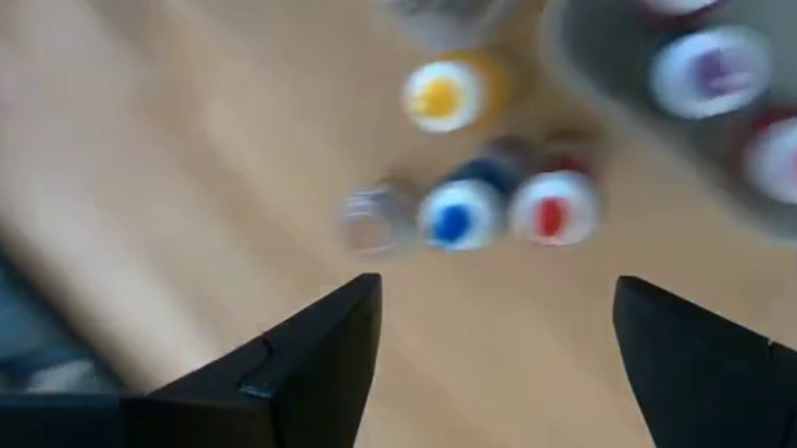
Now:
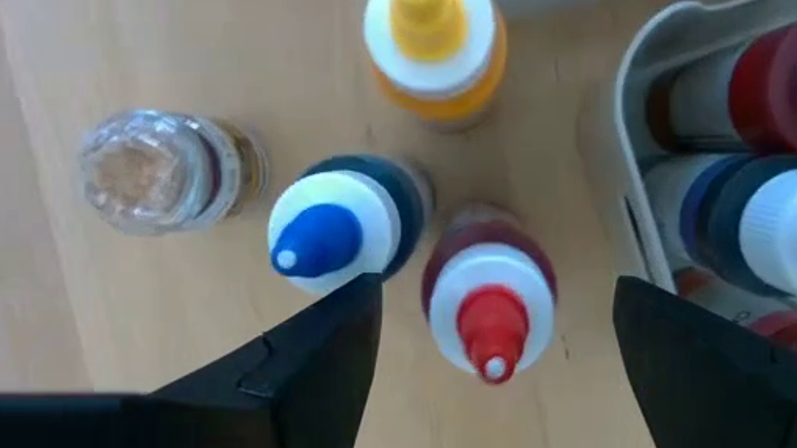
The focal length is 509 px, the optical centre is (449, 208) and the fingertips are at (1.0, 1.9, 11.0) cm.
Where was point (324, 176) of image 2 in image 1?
[442, 192]
